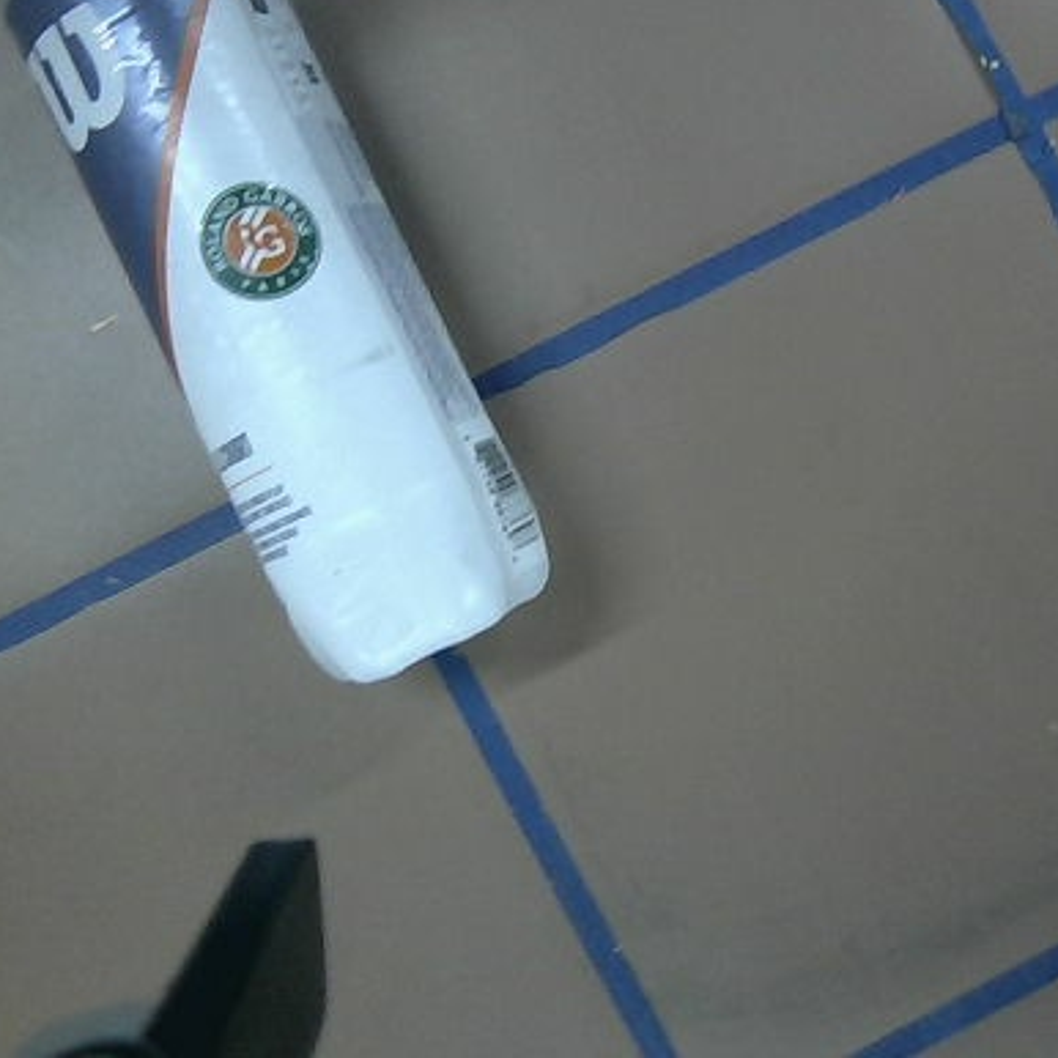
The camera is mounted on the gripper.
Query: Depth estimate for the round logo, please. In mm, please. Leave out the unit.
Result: 324
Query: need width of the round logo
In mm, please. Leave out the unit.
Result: 29
